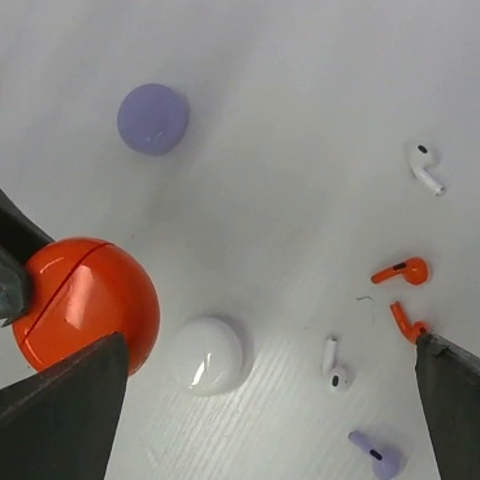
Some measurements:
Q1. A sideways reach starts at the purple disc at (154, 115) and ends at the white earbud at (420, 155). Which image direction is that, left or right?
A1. right

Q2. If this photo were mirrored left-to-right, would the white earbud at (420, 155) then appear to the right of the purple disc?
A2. no

